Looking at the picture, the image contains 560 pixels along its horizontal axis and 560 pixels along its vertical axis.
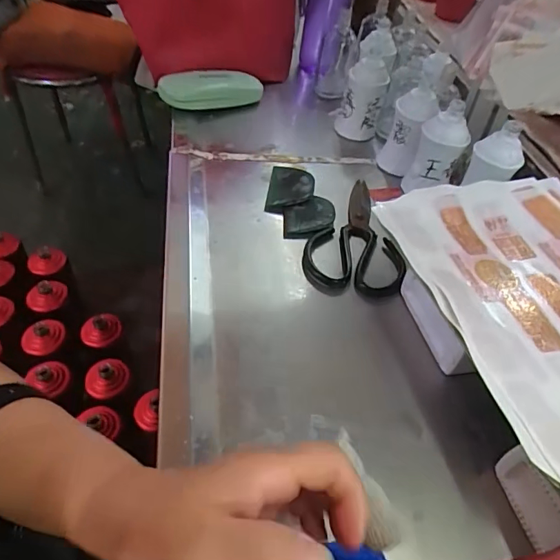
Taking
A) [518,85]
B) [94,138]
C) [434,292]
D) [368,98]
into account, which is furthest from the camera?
[94,138]

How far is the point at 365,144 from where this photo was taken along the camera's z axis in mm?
671

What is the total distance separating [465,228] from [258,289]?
0.712 ft

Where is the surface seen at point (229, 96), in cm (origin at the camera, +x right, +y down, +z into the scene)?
(-7.1, -25.8, 65.7)

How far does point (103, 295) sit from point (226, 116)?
70.4cm

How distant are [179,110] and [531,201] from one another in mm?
454

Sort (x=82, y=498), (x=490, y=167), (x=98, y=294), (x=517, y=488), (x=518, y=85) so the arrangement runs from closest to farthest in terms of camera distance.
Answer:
(x=82, y=498)
(x=517, y=488)
(x=518, y=85)
(x=490, y=167)
(x=98, y=294)

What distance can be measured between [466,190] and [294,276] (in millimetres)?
206

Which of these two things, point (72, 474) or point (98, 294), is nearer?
point (72, 474)

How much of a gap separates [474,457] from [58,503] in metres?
0.296

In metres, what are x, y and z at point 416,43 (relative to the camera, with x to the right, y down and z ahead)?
(0.200, -0.345, 0.682)

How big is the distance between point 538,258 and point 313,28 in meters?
0.583

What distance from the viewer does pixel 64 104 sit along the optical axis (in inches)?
71.82

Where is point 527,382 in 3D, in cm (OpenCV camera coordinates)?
(18.2, 7.6, 34.5)

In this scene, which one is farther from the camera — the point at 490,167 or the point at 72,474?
the point at 490,167

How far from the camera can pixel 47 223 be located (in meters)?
1.631

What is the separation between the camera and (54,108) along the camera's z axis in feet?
5.534

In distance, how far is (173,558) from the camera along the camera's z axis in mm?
202

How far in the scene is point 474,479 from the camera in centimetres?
35.9

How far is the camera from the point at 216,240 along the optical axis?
49.2 centimetres

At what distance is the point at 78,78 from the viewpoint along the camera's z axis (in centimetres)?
119.1

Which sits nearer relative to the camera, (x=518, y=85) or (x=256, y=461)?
(x=256, y=461)

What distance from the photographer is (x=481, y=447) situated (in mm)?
369
